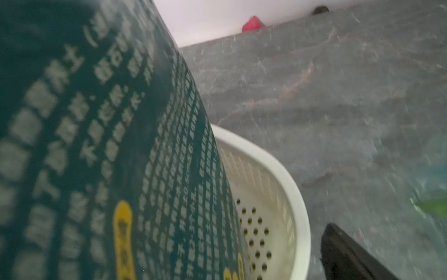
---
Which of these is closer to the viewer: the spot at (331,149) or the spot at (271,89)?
the spot at (331,149)
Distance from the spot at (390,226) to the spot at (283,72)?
21.4 cm
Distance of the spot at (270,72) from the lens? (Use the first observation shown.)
35.3 cm
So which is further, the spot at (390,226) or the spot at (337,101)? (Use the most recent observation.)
the spot at (337,101)
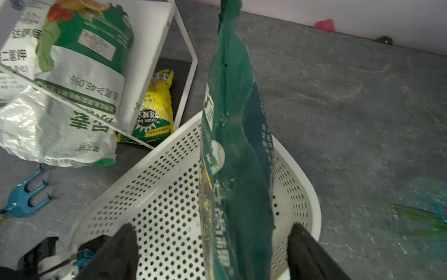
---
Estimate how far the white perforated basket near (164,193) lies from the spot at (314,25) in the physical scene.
45.8 cm
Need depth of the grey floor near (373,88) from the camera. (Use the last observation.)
43.7 cm
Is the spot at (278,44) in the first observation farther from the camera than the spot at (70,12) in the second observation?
yes
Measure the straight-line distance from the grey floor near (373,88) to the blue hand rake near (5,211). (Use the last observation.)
76.8 cm
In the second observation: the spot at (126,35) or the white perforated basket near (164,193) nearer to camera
the spot at (126,35)
